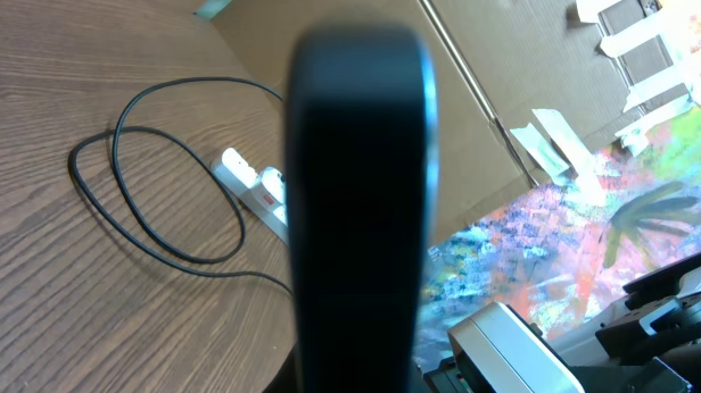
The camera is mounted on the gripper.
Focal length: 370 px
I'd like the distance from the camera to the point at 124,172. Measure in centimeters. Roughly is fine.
The point at 124,172 sits about 37 cm away.
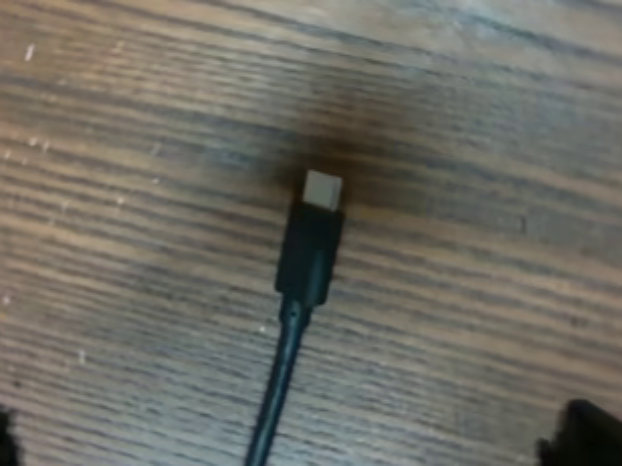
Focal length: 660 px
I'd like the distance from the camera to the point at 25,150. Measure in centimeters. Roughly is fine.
The point at 25,150 sits about 14 cm away.
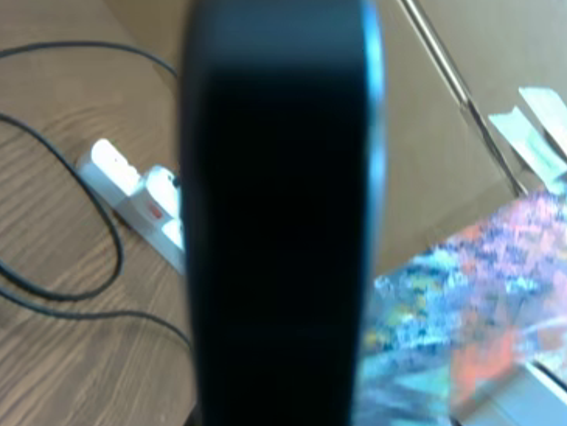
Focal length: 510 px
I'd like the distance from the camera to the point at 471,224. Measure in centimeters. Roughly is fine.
The point at 471,224 sits about 103 cm away.
